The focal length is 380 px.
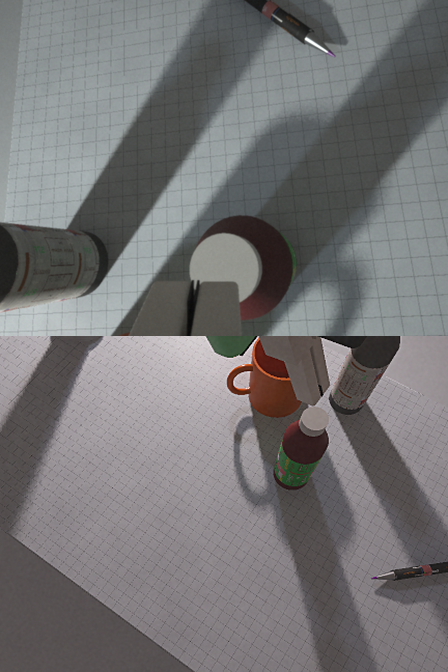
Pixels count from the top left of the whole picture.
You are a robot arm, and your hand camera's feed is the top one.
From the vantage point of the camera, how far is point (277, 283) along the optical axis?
0.622 feet

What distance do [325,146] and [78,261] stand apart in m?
0.213

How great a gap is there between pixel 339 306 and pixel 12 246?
0.739ft

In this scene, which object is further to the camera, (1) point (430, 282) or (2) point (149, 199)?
(2) point (149, 199)

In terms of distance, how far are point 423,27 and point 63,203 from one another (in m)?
0.350

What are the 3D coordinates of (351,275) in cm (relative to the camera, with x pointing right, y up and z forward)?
(9.7, -8.1, 28.8)

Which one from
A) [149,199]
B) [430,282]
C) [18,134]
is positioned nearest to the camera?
[430,282]

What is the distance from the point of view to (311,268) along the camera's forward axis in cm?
29.5

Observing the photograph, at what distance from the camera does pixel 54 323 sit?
32.9cm

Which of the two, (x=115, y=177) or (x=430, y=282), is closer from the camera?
(x=430, y=282)

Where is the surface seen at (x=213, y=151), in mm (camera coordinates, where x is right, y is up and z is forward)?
(-9, 14, 332)

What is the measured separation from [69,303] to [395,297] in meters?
0.263

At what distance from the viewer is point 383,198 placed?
29.5 centimetres

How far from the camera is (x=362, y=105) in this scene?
1.029 ft

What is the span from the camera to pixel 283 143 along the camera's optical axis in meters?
0.321

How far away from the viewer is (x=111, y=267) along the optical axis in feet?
1.079

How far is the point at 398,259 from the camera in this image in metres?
0.283

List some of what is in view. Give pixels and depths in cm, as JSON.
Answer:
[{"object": "marker", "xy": [273, 11], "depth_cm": 33.5}, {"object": "bottle", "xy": [246, 261], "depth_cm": 16.2}]
